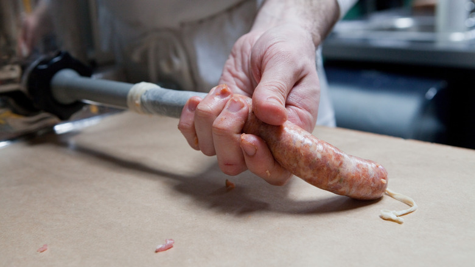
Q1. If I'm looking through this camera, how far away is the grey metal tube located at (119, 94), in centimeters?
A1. approximately 59.7 cm

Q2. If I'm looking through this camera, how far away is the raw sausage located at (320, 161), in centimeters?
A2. approximately 47.6 cm

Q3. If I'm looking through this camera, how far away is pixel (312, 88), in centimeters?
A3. approximately 54.4 cm

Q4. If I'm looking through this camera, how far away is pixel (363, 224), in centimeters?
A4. approximately 47.2 cm

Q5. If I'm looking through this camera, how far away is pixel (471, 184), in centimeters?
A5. approximately 51.6 cm

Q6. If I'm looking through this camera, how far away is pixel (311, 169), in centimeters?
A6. approximately 47.7 cm

